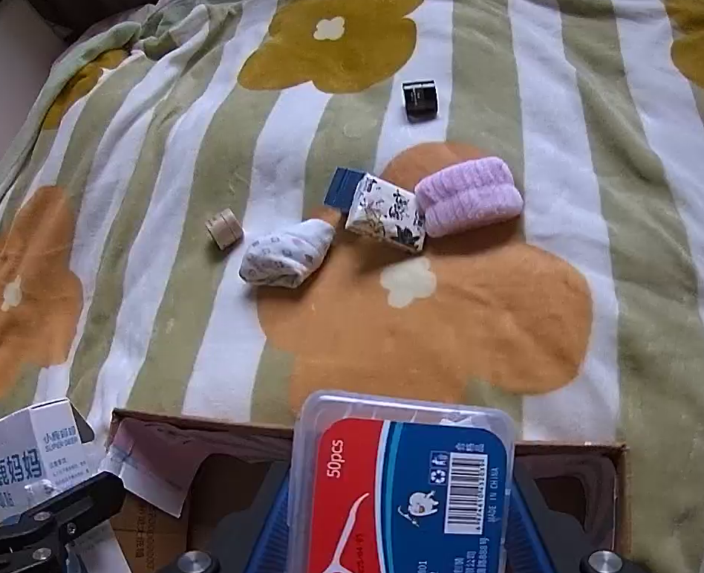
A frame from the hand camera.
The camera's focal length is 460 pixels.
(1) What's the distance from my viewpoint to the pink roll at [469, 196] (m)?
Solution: About 0.335m
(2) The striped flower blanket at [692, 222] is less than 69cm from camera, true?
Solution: Yes
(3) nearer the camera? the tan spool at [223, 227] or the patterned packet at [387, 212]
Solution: The patterned packet
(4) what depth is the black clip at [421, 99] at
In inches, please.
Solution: About 16.2in
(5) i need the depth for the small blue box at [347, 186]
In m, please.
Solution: About 0.380m
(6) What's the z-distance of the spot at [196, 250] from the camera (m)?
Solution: About 0.442m
